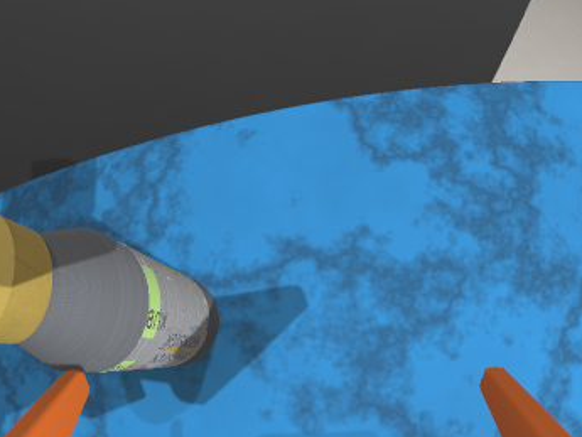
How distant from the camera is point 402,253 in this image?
0.178 m

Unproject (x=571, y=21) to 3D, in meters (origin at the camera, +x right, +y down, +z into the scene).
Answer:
(1.208, -0.893, 1.197)

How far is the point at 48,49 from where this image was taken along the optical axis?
0.367 metres

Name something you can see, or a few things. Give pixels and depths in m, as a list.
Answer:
- bottle (75,299): 0.082 m

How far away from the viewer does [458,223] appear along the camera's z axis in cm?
18.0

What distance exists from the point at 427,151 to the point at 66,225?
0.707ft

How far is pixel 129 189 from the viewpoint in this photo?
20.9 cm

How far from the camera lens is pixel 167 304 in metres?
0.123

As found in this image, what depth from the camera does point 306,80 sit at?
1.742 ft

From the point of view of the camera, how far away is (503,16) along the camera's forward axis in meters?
0.420

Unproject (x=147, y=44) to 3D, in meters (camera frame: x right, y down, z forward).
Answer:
(-0.172, -0.214, 0.410)

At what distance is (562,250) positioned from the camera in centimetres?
16.8

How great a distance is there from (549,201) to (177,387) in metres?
0.220
